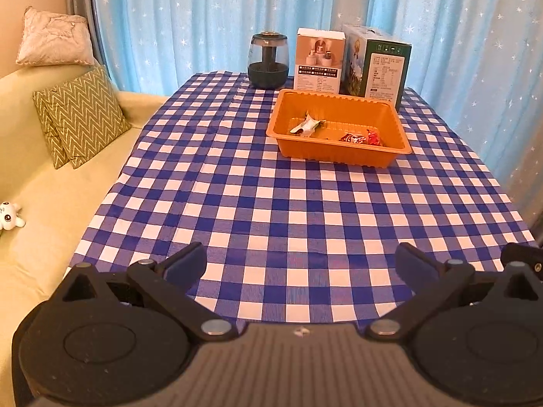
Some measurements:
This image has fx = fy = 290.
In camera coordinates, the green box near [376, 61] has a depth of 68.6 cm.
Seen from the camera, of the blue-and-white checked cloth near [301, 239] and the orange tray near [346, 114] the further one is the orange tray.
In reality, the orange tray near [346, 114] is 27.7 cm wide.
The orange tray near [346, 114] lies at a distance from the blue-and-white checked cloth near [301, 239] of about 37.7 cm.
